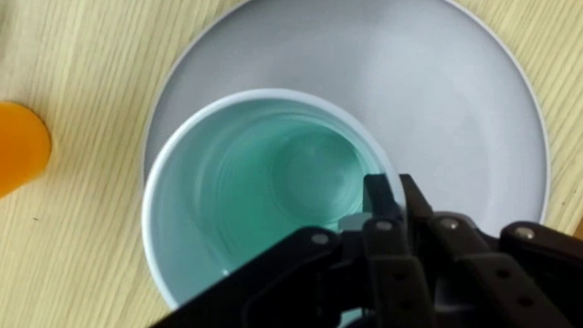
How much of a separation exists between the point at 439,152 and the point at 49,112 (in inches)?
10.51

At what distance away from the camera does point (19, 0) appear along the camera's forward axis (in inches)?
12.06

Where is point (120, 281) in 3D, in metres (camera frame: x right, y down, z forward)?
(-0.124, 0.085, 0.340)

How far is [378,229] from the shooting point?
0.412ft

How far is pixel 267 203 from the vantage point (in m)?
0.249

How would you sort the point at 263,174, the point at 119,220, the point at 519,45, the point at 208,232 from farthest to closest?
1. the point at 119,220
2. the point at 519,45
3. the point at 263,174
4. the point at 208,232

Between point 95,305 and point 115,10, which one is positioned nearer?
point 115,10

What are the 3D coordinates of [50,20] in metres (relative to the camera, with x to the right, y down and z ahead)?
(-0.158, -0.094, 0.308)

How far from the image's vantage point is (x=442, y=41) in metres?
0.294

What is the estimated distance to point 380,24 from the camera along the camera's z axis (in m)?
0.294

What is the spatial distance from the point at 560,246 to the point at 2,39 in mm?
343

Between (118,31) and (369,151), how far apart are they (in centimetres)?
21.9

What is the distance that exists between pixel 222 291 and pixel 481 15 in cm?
26.5

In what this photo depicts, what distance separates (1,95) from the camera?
1.046 ft

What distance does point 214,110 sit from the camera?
15.3 cm

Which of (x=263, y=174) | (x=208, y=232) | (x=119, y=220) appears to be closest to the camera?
(x=208, y=232)

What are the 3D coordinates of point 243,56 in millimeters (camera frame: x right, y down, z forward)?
(-32, -70, 302)

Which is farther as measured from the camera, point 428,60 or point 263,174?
point 428,60

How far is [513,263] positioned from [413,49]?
222 millimetres

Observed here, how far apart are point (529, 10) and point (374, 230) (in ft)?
0.788

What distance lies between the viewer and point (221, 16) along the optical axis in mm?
292

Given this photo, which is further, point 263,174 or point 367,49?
point 367,49

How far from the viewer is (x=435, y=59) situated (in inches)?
11.70
